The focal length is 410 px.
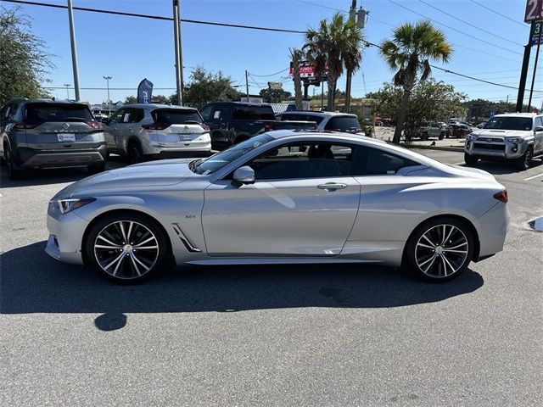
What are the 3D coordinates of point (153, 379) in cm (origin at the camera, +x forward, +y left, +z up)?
(263, 75, -112)

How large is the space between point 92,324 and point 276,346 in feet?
4.78

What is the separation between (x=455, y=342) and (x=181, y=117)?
28.6ft

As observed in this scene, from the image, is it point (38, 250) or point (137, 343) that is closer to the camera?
point (137, 343)

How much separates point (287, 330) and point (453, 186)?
2244 millimetres

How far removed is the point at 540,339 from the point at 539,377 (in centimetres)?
60

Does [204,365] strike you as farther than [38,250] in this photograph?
No

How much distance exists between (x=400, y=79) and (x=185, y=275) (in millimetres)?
19276

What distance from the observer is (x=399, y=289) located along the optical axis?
4.10 m

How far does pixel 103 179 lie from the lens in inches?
164

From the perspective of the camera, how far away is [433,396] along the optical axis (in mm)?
2592

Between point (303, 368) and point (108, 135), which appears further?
point (108, 135)

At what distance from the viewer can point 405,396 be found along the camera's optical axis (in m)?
2.58

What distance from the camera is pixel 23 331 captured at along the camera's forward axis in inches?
122

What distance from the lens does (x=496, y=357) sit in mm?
3037

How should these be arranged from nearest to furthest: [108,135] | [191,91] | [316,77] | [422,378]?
[422,378], [108,135], [316,77], [191,91]

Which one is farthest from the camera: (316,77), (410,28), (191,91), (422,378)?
(191,91)

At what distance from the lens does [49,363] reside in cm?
275

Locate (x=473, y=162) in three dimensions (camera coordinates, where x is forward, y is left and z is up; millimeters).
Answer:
(14336, -6991, 1428)

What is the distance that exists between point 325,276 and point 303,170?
1137 mm

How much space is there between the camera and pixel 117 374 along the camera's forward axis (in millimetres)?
2668

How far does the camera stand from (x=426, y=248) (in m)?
4.20

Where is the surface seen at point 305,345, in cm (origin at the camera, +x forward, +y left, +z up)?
(309, -26, -106)
